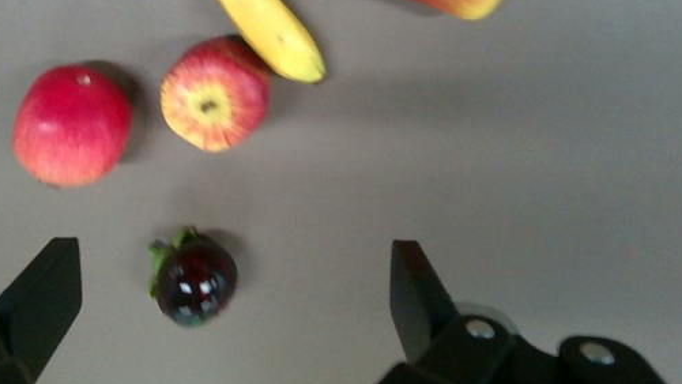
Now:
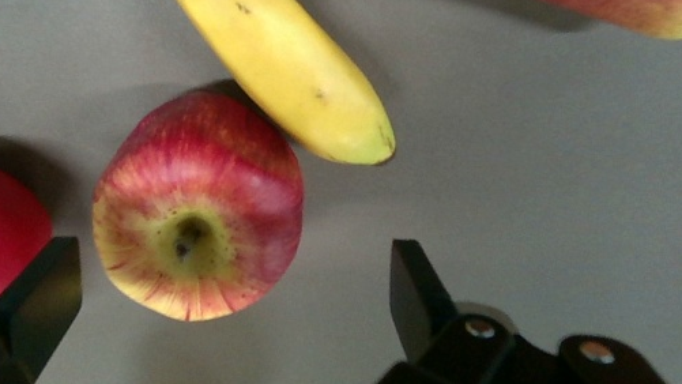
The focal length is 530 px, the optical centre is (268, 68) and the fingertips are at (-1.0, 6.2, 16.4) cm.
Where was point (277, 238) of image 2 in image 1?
[252, 106]
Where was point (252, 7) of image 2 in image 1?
out of view
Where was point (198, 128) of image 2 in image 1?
[216, 49]
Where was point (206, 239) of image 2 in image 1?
[217, 106]
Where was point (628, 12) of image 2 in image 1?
[439, 3]
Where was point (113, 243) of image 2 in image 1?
[171, 103]
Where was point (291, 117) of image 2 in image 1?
[265, 50]
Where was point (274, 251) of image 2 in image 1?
[251, 113]
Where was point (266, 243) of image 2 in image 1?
[247, 107]
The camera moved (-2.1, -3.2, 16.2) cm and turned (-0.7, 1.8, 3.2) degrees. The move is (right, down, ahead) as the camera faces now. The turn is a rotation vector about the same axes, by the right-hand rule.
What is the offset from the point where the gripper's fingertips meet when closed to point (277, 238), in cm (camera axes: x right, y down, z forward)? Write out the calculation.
Same point in image 1: (252, 106)
Lens distortion: small
Corrected for the turn = (252, 106) rotated by (0.7, -1.8, -3.2) degrees = (237, 101)
Shift in y = 101 − 238 = -137 px
Pixels from centre = 101 − 68 = 33 px
Depth = (focal length × move down − pixels from centre × move ahead) ÷ shift = (530 × (-3.2) − 33 × 16.2) ÷ (-137) = (-1696 − 534.6) ÷ (-137) = -2230.6 ÷ (-137) = 16.3 cm
Right of the camera = (x − centre x) × depth ÷ focal length = (277 − 268) × 16.3 ÷ 530 = 0.3 cm
Down from the camera = (y − centre y) × depth ÷ focal length = (238 − 68) × 16.3 ÷ 530 = 5.2 cm
Offset = (right, down, depth) − fingertips = (0.3, 5.2, 16.3) − (-1.0, 6.2, 16.4) = (1.3, -1.0, -0.1) cm
Between the fingers? yes
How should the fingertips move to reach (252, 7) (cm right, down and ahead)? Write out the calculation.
Same point in image 1: out of view, so can't triangulate
Depth ≈ 16.9 cm
Right of the camera = (x − centre x) × depth ÷ focal length = (252 − 268) × 16.9 ÷ 530 = -0.5 cm
Down from the camera = (y − centre y) × depth ÷ focal length = (7 − 68) × 16.9 ÷ 530 = -1.9 cm
Offset = (right, down, depth) − fingertips = (-0.5, -1.9, 16.9) − (-1.0, 6.2, 16.4) = (0.5, -8.1, 0.5) cm
Between the fingers? no
